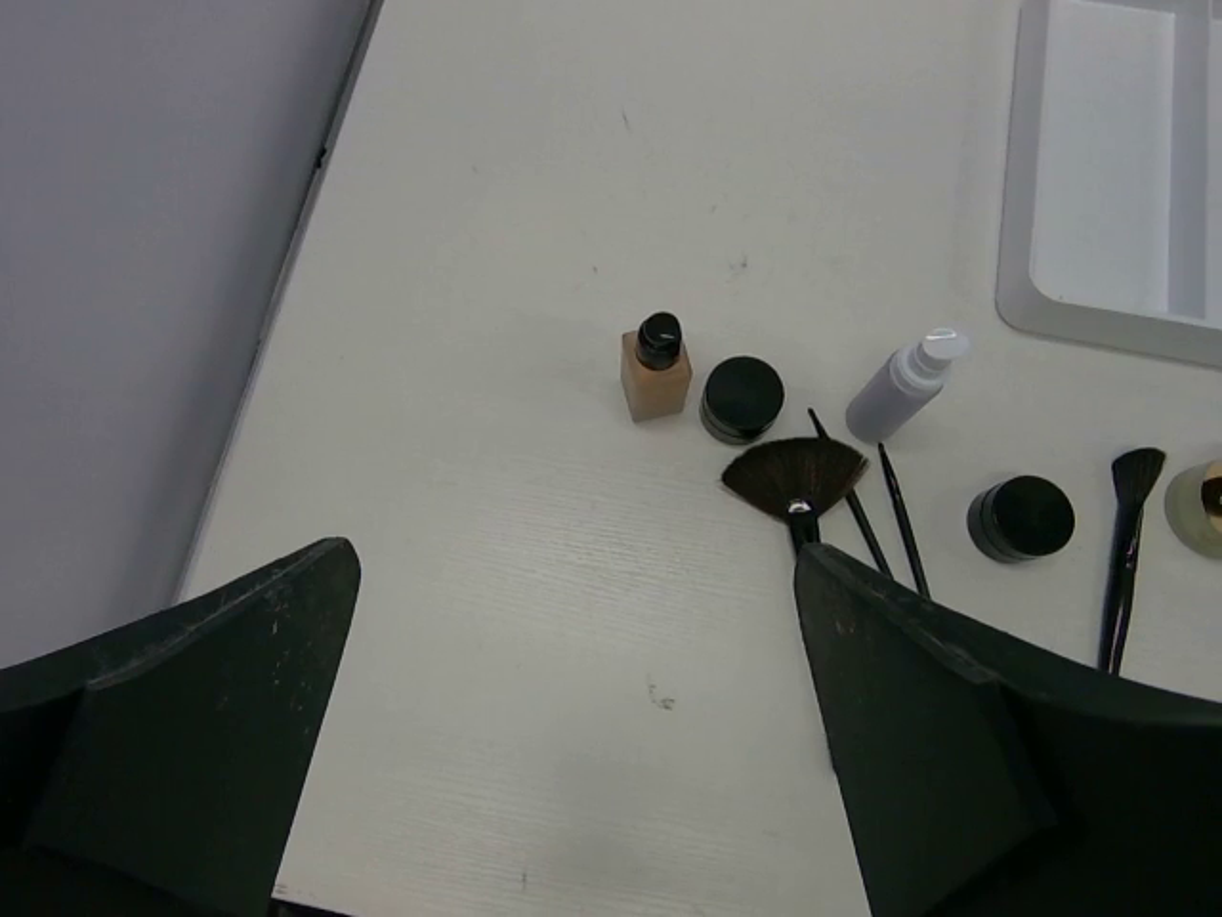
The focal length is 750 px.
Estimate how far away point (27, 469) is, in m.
0.370
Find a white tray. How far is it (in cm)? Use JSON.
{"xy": [1110, 262], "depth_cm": 46.2}
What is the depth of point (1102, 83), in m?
0.494
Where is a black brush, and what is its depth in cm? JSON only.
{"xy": [1135, 472], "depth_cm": 42.1}
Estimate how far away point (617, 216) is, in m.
0.483
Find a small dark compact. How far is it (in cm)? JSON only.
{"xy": [1020, 520], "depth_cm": 39.6}
